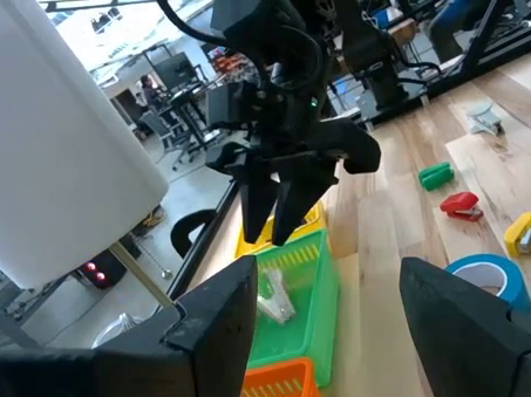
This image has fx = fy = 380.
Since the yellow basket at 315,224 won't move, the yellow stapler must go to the left in the image to meet it.
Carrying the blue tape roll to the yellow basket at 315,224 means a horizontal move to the left in the frame.
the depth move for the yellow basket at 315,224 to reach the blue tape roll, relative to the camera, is closer
